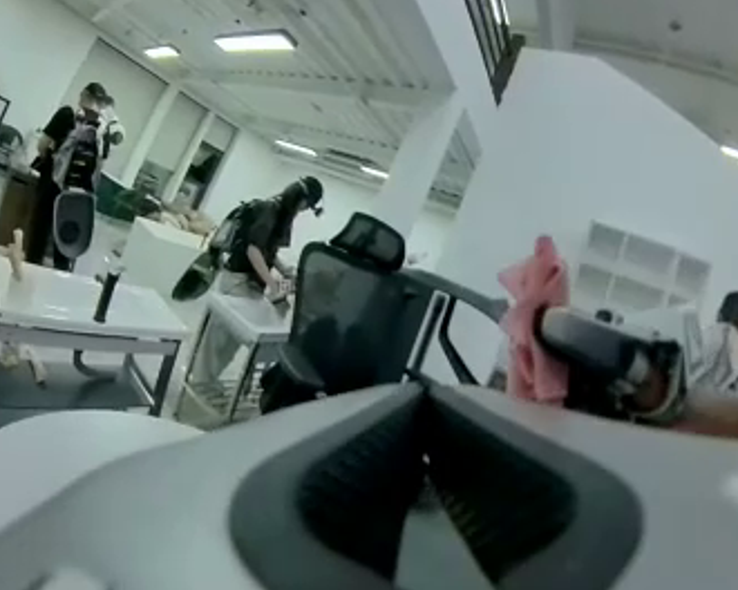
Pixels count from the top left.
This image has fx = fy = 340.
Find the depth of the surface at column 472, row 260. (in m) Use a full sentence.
The estimated depth of the surface at column 472, row 260 from the camera is 2.76 meters.

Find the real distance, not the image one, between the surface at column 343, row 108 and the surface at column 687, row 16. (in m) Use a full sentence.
The 3D distance between the surface at column 343, row 108 and the surface at column 687, row 16 comes to 5.17 meters.

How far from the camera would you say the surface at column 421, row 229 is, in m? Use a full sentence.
The surface at column 421, row 229 has a depth from the camera of 5.39 meters.

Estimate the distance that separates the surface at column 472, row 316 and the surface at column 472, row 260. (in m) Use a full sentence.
The surface at column 472, row 260 lies at a distance from the surface at column 472, row 316 of about 1.32 meters.

